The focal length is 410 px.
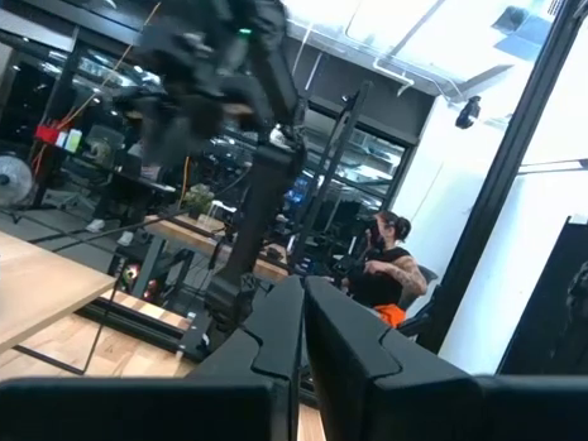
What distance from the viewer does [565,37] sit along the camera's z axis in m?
0.717

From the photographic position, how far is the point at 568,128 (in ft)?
11.178

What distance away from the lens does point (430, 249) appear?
12.547 feet

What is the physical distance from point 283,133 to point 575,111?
3522 millimetres

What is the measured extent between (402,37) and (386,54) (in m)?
0.323

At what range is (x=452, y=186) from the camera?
387.9 centimetres

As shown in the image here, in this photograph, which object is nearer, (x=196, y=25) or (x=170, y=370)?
(x=196, y=25)

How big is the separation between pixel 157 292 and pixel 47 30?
351.4 cm

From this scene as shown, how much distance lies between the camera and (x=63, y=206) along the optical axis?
3845 millimetres

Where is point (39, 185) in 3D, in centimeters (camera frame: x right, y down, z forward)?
(-244.2, -34.1, 376.0)

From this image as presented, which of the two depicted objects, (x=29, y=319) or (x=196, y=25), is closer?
(x=29, y=319)

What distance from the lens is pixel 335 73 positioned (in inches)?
169.97

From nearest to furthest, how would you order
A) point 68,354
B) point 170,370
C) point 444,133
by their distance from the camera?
1. point 68,354
2. point 170,370
3. point 444,133

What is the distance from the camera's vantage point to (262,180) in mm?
695

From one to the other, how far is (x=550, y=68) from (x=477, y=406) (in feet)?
2.770

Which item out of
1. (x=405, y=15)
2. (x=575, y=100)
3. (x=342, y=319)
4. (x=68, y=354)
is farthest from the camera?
(x=405, y=15)

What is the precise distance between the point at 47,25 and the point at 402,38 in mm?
3684

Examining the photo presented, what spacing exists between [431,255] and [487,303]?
0.600m

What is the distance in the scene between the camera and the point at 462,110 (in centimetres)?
396.8

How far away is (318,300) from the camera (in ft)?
0.296

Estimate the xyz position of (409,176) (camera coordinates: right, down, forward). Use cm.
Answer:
(109.1, -42.2, 400.6)

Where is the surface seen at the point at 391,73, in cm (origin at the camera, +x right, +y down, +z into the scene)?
(98.1, -149.2, 425.3)
